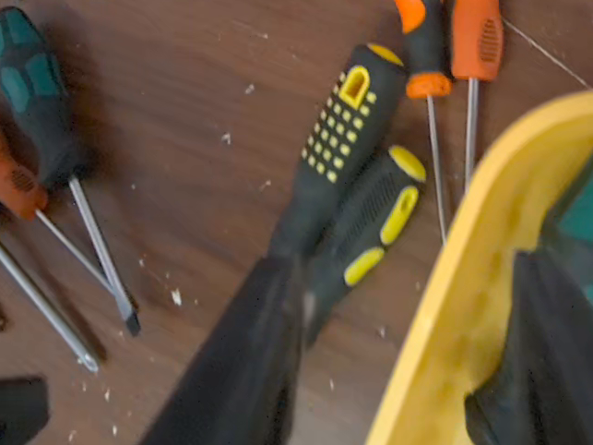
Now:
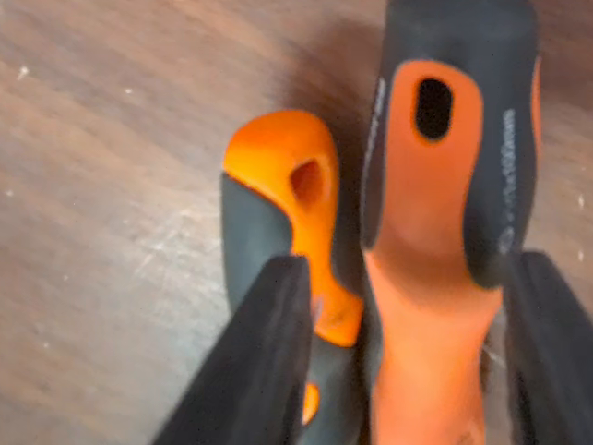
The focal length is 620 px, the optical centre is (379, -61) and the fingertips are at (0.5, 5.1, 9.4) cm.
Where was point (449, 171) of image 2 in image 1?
out of view
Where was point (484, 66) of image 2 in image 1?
out of view
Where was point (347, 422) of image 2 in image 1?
[438, 26]
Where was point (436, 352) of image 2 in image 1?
out of view
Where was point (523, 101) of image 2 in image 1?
out of view
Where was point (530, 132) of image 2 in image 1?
out of view
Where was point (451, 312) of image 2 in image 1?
out of view
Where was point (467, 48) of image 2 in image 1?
out of view
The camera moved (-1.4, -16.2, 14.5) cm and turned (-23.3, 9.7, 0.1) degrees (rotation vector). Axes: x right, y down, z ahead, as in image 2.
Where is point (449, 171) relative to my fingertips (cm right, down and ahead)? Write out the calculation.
In image 1: out of view, so can't triangulate
Depth by eye ~ 9.9 cm
Right of the camera ~ 1.1 cm
Down from the camera ~ 3.5 cm
Offset = (right, down, depth) - fingertips = (1.1, 3.5, 9.9) - (0.5, 5.1, 9.4) = (0.6, -1.6, 0.5) cm
Would closing now pinch that exact spot? maybe
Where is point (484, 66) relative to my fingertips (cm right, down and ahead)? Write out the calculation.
In image 1: out of view, so can't triangulate
Depth by eye ~ 9.8 cm
Right of the camera = (x - centre x) * depth / focal length = (484 - 379) * 9.8 / 620 = 1.7 cm
Down from the camera = (y - centre y) * depth / focal length = (66 - (-61)) * 9.8 / 620 = 2.0 cm
Offset = (right, down, depth) - fingertips = (1.7, 2.0, 9.8) - (0.5, 5.1, 9.4) = (1.2, -3.1, 0.4) cm
Would closing now pinch that exact spot? no
